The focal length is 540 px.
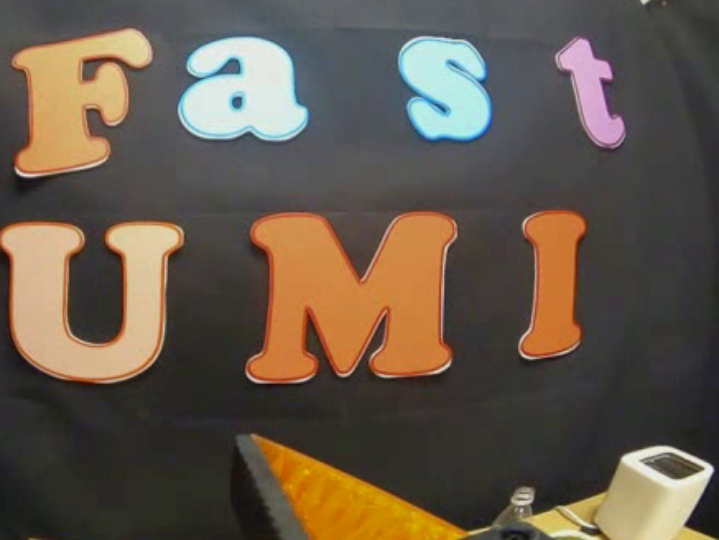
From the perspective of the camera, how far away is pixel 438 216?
920mm

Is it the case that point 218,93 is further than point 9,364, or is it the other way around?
point 218,93

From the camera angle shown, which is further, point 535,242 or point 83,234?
point 535,242

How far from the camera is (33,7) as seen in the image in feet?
2.66

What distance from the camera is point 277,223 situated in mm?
848

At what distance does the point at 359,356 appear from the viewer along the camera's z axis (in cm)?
86.4

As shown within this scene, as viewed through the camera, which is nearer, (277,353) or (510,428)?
(277,353)

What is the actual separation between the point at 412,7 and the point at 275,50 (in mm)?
335

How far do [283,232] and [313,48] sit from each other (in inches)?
16.13

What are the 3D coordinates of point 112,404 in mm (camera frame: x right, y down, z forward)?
(-383, 262, 774)

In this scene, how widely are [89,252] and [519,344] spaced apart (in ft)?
2.62

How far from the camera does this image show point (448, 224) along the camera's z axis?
92.2cm

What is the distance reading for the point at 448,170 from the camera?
945 mm

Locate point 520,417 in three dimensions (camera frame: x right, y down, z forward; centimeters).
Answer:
(34.1, 30.9, 95.4)

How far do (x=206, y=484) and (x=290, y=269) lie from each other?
0.43 meters

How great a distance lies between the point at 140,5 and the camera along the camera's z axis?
0.86 meters

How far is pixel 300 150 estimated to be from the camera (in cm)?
88.3

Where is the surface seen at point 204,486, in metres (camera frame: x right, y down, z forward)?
(-0.218, 0.417, 0.801)

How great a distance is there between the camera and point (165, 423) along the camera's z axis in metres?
0.79

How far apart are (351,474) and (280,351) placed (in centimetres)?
28.7

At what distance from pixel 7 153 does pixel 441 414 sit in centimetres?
95.5
